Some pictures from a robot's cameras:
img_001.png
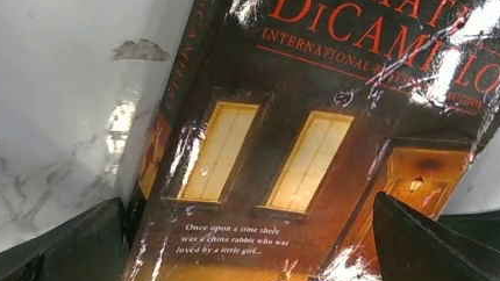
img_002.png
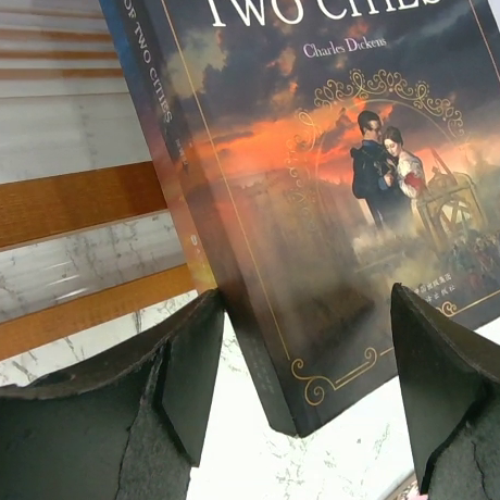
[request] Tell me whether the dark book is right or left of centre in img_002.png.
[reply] Right
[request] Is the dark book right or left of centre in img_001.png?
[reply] Right
